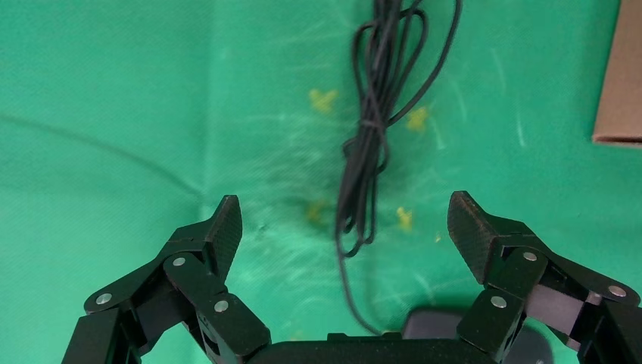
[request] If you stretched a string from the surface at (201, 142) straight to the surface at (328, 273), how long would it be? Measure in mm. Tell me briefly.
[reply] About 98 mm, straight-line.
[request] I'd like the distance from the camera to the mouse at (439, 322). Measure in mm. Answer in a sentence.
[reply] It's 197 mm away.
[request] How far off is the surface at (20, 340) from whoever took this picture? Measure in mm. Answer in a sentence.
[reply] Its depth is about 156 mm.
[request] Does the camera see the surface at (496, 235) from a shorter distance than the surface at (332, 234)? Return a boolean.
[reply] True
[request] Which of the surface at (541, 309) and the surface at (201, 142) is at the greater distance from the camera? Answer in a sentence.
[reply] It would be the surface at (201, 142).
